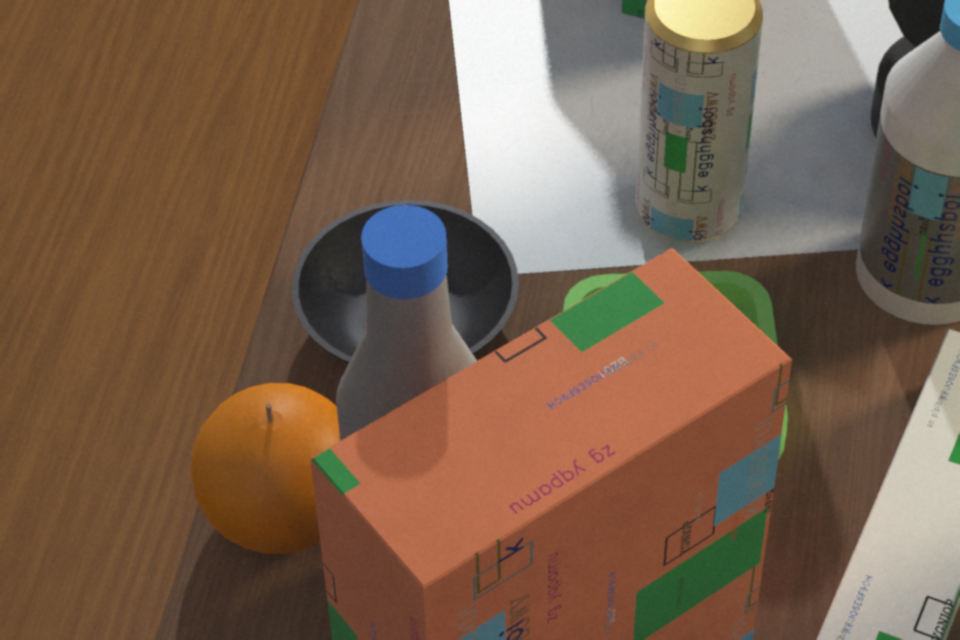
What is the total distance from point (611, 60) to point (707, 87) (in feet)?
0.573

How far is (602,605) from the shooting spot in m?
0.845

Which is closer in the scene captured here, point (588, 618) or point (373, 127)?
point (588, 618)

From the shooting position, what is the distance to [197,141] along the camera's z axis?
7.516 feet

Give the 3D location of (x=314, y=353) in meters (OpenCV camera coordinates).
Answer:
(-0.078, 0.016, 1.077)

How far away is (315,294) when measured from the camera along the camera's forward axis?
3.539ft

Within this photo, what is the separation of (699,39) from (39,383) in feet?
3.948

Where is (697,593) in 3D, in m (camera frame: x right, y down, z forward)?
(0.085, 0.106, 0.891)

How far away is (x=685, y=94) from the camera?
3.404ft

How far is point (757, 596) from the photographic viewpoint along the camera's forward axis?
93.0 cm

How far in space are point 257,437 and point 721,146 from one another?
264mm

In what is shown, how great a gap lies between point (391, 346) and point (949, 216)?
0.311 meters

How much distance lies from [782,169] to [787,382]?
34.2 cm

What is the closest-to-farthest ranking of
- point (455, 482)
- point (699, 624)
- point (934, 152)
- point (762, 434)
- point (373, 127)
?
1. point (455, 482)
2. point (762, 434)
3. point (699, 624)
4. point (934, 152)
5. point (373, 127)

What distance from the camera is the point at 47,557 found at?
197.1cm

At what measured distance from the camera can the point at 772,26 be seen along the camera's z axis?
1215mm

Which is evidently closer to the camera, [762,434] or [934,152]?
[762,434]

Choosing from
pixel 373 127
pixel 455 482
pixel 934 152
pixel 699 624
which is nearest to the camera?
pixel 455 482

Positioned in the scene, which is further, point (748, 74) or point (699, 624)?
point (748, 74)

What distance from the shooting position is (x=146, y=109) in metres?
2.321

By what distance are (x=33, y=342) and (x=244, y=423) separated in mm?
1202

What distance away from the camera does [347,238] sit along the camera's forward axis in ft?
3.596

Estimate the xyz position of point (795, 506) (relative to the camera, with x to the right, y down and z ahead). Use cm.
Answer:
(14.0, 8.3, 101.6)
